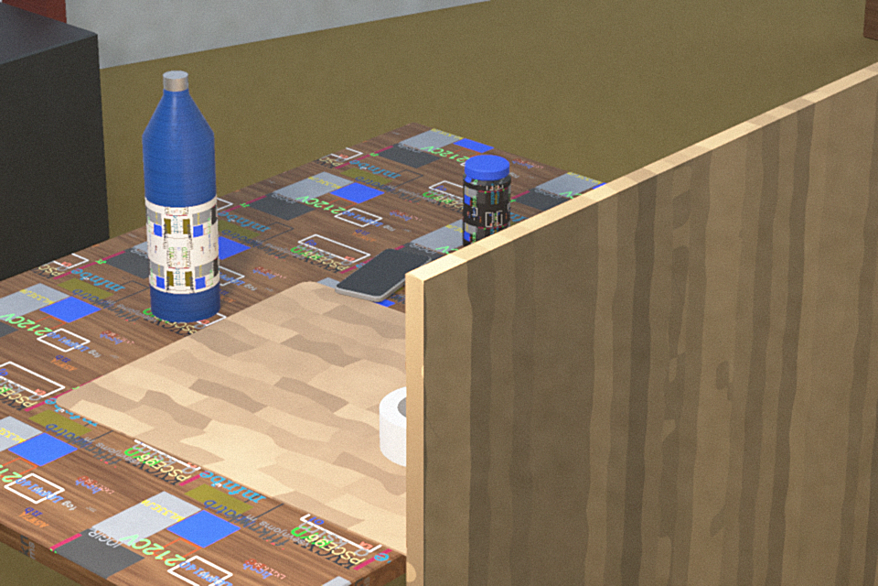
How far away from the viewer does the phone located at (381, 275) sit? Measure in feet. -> Its depth is about 10.2ft.
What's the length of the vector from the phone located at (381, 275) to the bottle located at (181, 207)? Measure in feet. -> About 1.0ft, straight-line.
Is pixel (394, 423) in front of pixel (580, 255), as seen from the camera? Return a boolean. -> False
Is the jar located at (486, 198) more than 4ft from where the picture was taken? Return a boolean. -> True
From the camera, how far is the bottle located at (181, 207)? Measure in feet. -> Around 9.6ft.
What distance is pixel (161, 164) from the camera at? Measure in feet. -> That's 9.6ft.
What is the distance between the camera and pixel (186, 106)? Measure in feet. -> About 9.5ft from the camera.
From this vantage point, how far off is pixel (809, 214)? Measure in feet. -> Somewhere near 7.9ft.
